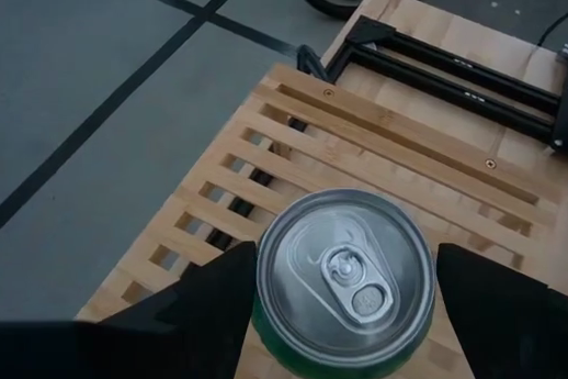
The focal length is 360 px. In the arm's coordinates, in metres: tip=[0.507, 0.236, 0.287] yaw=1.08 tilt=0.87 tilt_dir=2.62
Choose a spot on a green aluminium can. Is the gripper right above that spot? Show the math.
Green aluminium can: pixel (344, 305)
Where the gripper would land: (356, 263)
Gap right in the image ≈ -0.004 m
Gap up in the image ≈ -0.014 m
Image right, in the arm's axes = (cos(yaw), sin(yaw)) = (cos(1.08), sin(1.08)) = (0.471, 0.882)
Image up, in the arm's axes = (-sin(yaw), cos(yaw)) = (-0.882, 0.471)
Move = gap right × image right + gap up × image up = -0.004 × (0.471, 0.882) + (-0.014) × (-0.882, 0.471) = (0.010, -0.010) m
New position = tip + move = (0.507, 0.236) + (0.010, -0.010) = (0.517, 0.226) m
Length of the move = √(0.010² + (-0.010)²) = 0.014 m
Lined up (within 0.02 m)? 0.014 < 0.02, so yes
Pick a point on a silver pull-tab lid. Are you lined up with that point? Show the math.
Silver pull-tab lid: pixel (356, 281)
Where the gripper would land: (356, 263)
Gap right in the image ≈ -0.001 m
Gap up in the image ≈ -0.007 m
Image right, in the arm's axes = (cos(yaw), sin(yaw)) = (cos(1.08), sin(1.08)) = (0.471, 0.882)
Image up, in the arm's axes = (-sin(yaw), cos(yaw)) = (-0.882, 0.471)
Move = gap right × image right + gap up × image up = -0.001 × (0.471, 0.882) + (-0.007) × (-0.882, 0.471) = (0.006, -0.004) m
New position = tip + move = (0.507, 0.236) + (0.006, -0.004) = (0.513, 0.232) m
Length of the move = √(0.006² + (-0.004)²) = 0.007 m
Lined up (within 0.02 m)? 0.007 < 0.02, so yes
